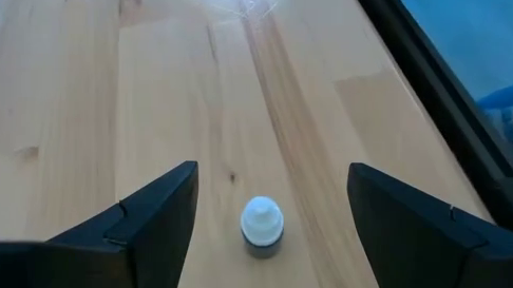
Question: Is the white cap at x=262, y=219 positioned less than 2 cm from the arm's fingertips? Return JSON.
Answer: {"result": false}

